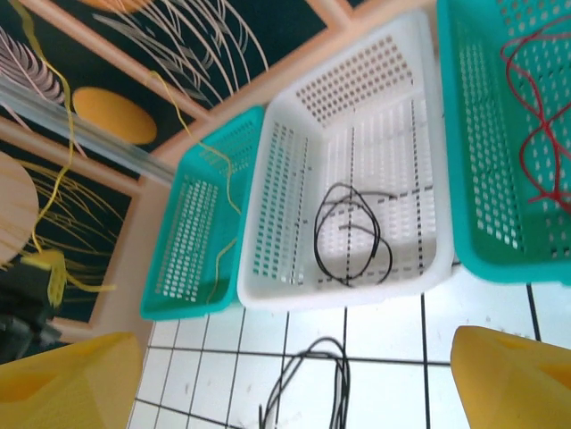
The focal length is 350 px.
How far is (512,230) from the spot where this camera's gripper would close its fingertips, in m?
0.301

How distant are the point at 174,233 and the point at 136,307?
0.263 m

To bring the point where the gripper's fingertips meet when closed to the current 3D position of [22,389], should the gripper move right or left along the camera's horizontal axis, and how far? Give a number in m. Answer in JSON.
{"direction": "left", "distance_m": 0.056}

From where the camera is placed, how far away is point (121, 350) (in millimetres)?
85

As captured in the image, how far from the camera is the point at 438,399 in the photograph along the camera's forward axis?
0.333 m

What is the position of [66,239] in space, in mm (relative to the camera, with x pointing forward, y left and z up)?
(750, 469, -45)

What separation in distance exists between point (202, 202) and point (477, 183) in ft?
1.822

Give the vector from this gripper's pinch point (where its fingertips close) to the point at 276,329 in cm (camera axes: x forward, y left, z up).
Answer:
(42.0, 1.5, -12.7)

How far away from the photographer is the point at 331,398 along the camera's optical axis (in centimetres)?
41.0

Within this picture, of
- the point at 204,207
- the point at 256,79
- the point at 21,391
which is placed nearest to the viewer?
the point at 21,391

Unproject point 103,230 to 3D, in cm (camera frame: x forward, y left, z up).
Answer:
(80.8, 42.0, -2.7)

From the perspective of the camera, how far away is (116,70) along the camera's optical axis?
25.47 inches

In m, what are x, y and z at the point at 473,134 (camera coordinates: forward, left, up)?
(0.321, -0.172, 0.077)

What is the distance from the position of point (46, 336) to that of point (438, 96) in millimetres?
490

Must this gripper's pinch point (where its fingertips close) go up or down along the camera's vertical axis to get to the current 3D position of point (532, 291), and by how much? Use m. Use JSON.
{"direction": "down", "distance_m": 0.032}

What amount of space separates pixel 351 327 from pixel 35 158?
731 mm

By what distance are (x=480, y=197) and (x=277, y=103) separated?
1.180 feet

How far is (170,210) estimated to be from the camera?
692mm

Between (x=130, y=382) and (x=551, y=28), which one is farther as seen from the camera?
(x=551, y=28)

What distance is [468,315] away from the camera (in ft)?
1.126

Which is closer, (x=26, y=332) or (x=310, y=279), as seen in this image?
(x=26, y=332)

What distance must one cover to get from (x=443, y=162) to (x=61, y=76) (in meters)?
0.720

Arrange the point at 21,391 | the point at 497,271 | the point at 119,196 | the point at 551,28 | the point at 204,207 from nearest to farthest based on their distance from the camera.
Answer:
the point at 21,391
the point at 497,271
the point at 551,28
the point at 204,207
the point at 119,196

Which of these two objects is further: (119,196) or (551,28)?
(119,196)

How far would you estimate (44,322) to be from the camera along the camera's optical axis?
38.1 cm

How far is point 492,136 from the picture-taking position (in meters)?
0.347

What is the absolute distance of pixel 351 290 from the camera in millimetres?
323
